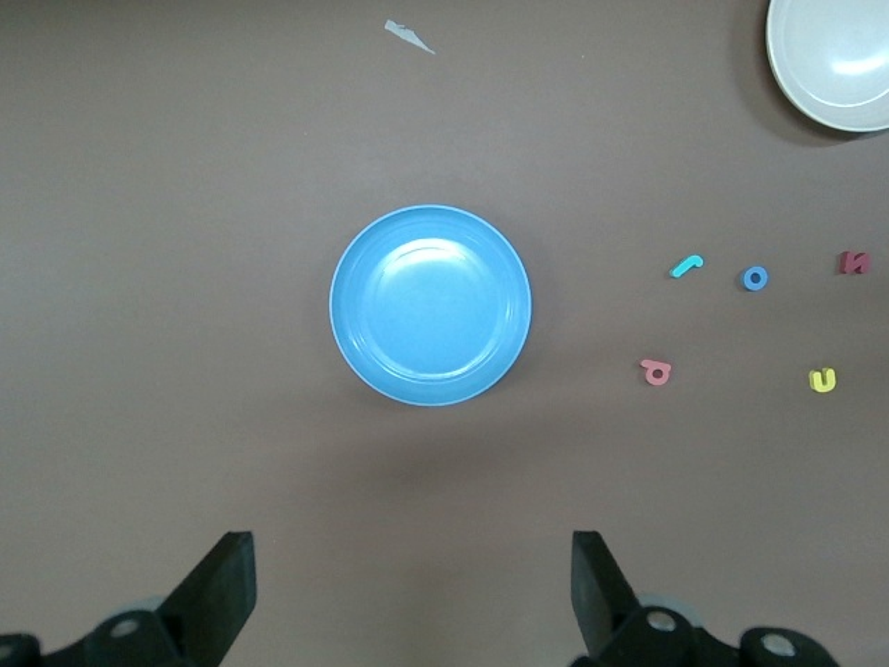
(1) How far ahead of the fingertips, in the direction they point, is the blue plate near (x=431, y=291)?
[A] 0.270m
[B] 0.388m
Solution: [B] 0.388m
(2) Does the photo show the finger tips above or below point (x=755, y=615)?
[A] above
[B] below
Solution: [A] above
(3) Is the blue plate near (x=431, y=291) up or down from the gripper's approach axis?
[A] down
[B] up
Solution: [B] up
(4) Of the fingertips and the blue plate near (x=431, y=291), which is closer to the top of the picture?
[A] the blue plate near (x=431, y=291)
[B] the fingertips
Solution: [A] the blue plate near (x=431, y=291)
